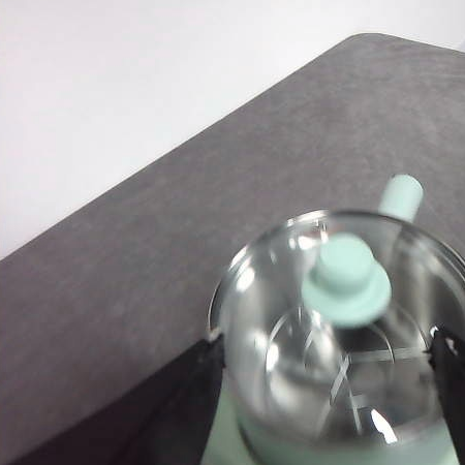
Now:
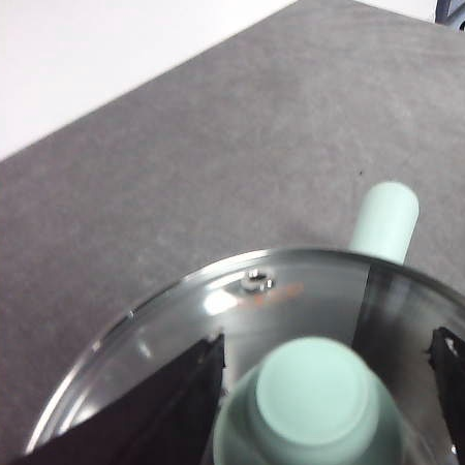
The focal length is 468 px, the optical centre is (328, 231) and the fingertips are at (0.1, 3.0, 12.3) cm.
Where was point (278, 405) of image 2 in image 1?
[329, 256]
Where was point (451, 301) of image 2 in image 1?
[432, 239]
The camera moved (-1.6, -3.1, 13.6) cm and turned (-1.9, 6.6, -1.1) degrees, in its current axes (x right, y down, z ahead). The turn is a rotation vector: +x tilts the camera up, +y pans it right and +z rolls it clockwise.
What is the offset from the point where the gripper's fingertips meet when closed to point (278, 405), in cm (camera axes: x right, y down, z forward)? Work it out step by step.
Match in image 1: (329, 256)
Lens distortion: small
With the camera's turn undone = (329, 256) rotated by (1.9, -6.6, 1.1) degrees = (275, 240)
Disparity in y = 240 - 405 = -165 px
Pixels from centre = 240 - 231 = 9 px
Depth = (focal length * move down - pixels from centre * move ahead) / disparity = (468 * (-3.1) - 9 * 13.6) / (-165) = (-1450.8 - 122.4) / (-165) = -1573.2 / (-165) = 9.5 cm
Right of the camera = (x - centre x) * depth / focal length = (278 - 328) * 9.5 / 468 = -1.0 cm
Down from the camera = (y - centre y) * depth / focal length = (405 - 231) * 9.5 / 468 = 3.5 cm
Offset = (right, down, depth) - fingertips = (-1.0, 3.5, 9.5) - (0.1, 3.0, 12.3) = (-1.1, 0.5, -2.8) cm
Between the fingers? maybe
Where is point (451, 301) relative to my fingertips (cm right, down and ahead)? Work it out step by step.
Match in image 1: (432, 239)
Lens distortion: small
With the camera's turn undone = (432, 239) rotated by (1.9, -6.6, 1.1) degrees = (377, 225)
Disparity in y = 225 - 301 = -76 px
Pixels from centre = 225 - 231 = -6 px
Depth = (focal length * move down - pixels from centre * move ahead) / disparity = (468 * (-3.1) - (-6) * 13.6) / (-76) = (-1450.8 - (-81.6)) / (-76) = -1369.2 / (-76) = 18.0 cm
Right of the camera = (x - centre x) * depth / focal length = (451 - 328) * 18.0 / 468 = 4.7 cm
Down from the camera = (y - centre y) * depth / focal length = (301 - 231) * 18.0 / 468 = 2.7 cm
Offset = (right, down, depth) - fingertips = (4.7, 2.7, 18.0) - (0.1, 3.0, 12.3) = (4.6, -0.3, 5.7) cm
Between the fingers? no
